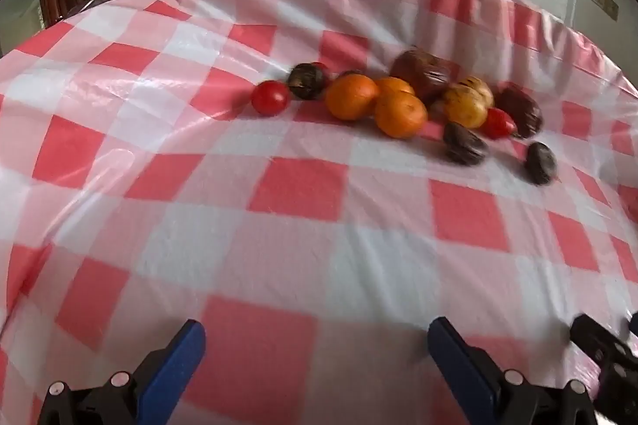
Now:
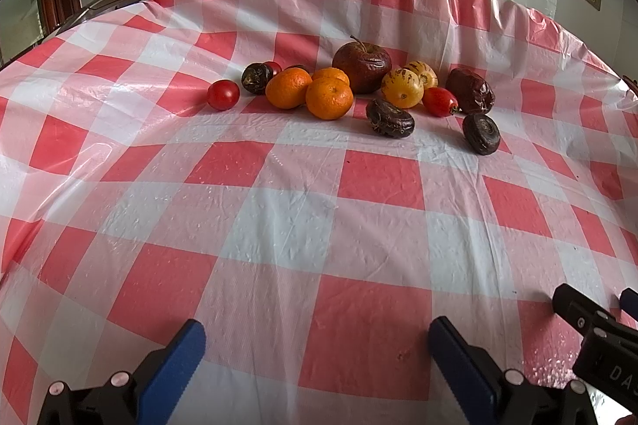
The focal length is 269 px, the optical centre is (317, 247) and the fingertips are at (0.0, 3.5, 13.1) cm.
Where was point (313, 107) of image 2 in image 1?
[384, 124]
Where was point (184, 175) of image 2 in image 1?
[244, 200]
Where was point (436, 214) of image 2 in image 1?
[523, 259]
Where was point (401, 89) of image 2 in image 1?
[466, 110]
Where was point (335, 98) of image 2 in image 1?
[412, 117]
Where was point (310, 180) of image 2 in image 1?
[406, 219]
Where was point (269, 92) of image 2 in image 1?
[330, 101]
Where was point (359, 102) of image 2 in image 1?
[429, 121]
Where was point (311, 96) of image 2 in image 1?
[384, 111]
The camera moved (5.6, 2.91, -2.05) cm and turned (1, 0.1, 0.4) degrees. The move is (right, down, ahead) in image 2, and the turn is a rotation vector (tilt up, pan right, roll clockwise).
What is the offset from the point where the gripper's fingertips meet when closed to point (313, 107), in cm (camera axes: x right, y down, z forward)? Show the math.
Same point in image 1: (384, 124)
Lens distortion: too large to triangulate
Depth ≈ 21.1 cm
Right of the camera ≈ -0.3 cm
Down from the camera ≈ -12.1 cm
From the fingertips = (right, down, depth) - fingertips = (-0.3, -12.1, 21.1) - (0.0, 3.5, 13.1) = (-0.3, -15.6, 8.0) cm
If I closed now, would that point be between the fingertips? no
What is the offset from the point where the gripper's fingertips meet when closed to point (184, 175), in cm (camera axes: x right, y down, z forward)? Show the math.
Same point in image 1: (244, 200)
Lens distortion: too large to triangulate
Depth ≈ 18.4 cm
Right of the camera ≈ -10.3 cm
Down from the camera ≈ -5.6 cm
From the fingertips = (right, down, depth) - fingertips = (-10.3, -5.6, 18.4) - (0.0, 3.5, 13.1) = (-10.3, -9.1, 5.3) cm
If I closed now, would that point be between the fingertips? no
